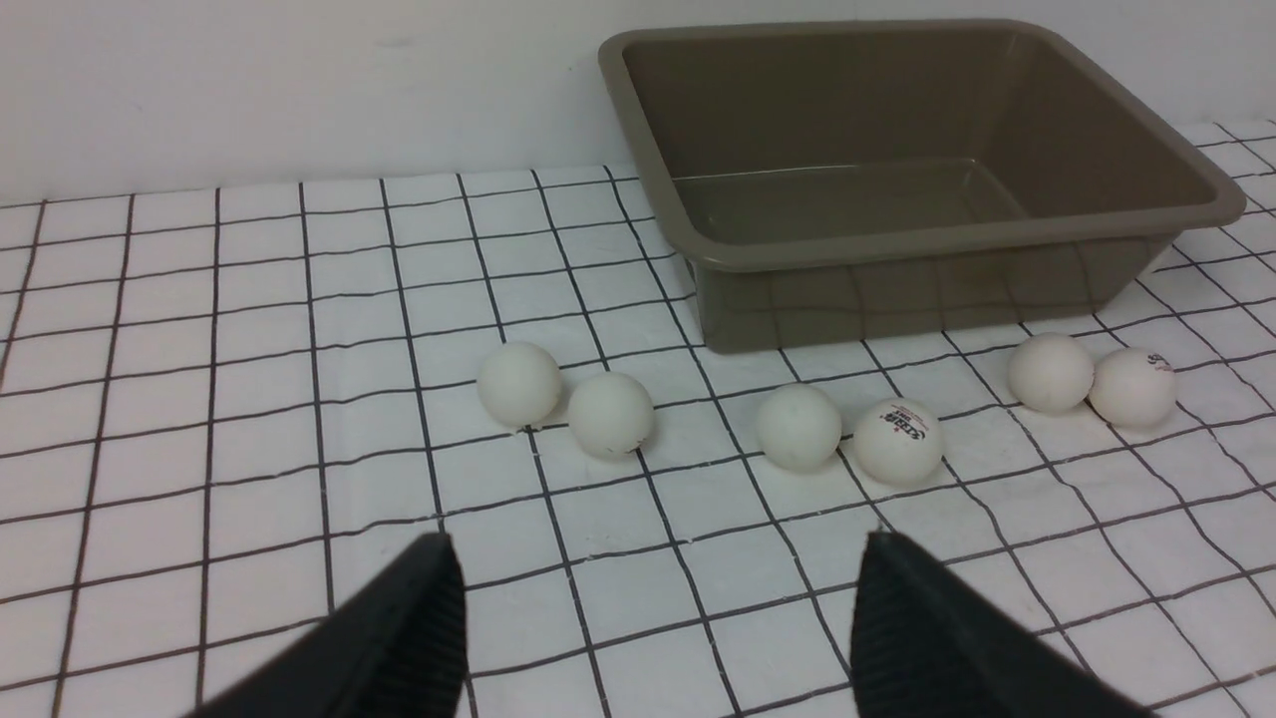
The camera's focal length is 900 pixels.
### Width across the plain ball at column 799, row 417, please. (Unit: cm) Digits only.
3.9

